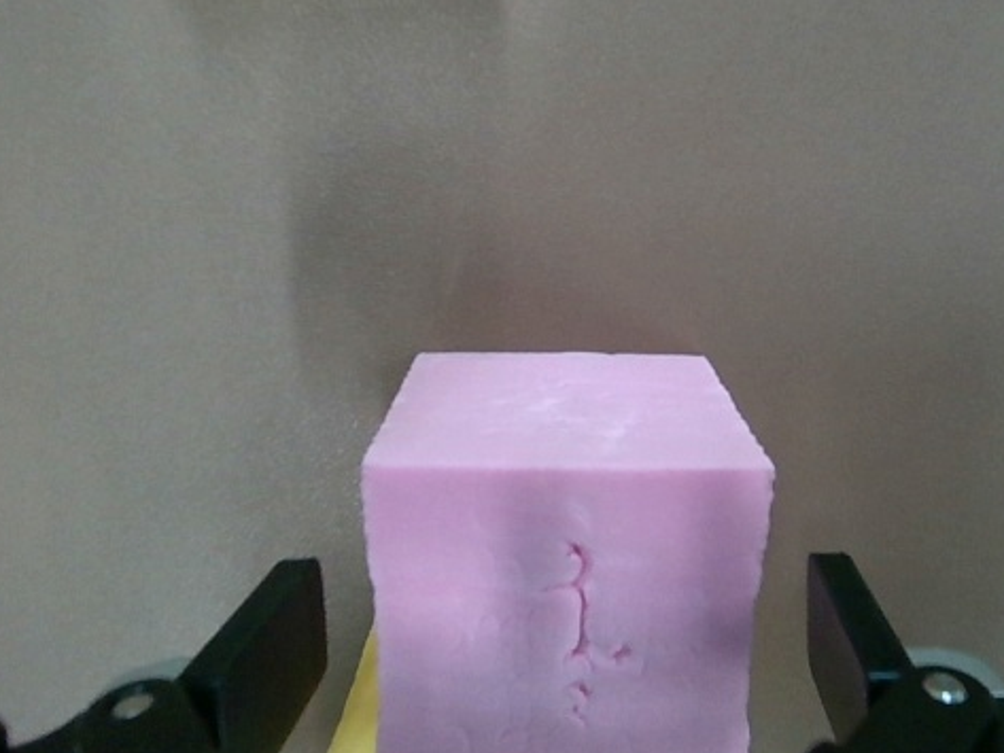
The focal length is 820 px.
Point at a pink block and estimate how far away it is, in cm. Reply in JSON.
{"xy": [563, 573], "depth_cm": 10.9}
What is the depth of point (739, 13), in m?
0.17
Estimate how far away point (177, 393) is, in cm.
17.3
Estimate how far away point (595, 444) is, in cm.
11.6
